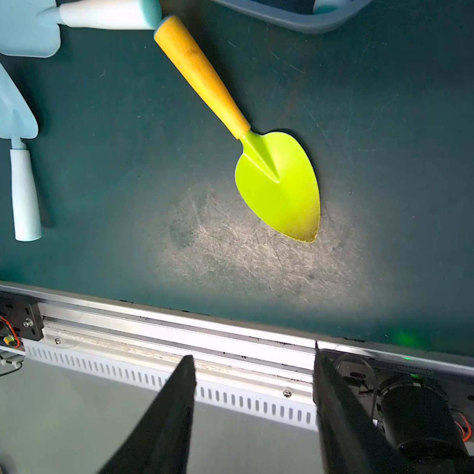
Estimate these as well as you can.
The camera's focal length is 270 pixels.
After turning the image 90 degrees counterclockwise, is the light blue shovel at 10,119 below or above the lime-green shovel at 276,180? Below
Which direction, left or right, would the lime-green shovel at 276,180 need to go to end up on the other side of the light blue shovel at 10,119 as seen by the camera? Left
